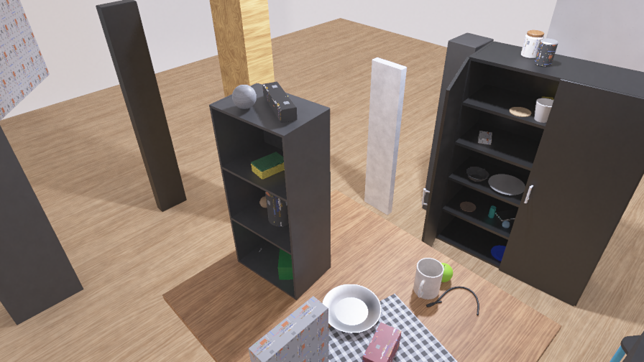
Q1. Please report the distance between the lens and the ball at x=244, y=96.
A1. ~1.18 m

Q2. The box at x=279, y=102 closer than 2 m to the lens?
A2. yes

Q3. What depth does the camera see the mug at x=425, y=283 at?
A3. ~1.44 m

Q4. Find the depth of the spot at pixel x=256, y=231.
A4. ~1.44 m

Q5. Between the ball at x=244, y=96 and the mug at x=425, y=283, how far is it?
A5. ~0.83 m

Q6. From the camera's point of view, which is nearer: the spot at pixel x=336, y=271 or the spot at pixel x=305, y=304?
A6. the spot at pixel x=305, y=304

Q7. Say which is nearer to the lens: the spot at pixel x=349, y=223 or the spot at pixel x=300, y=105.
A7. the spot at pixel x=300, y=105

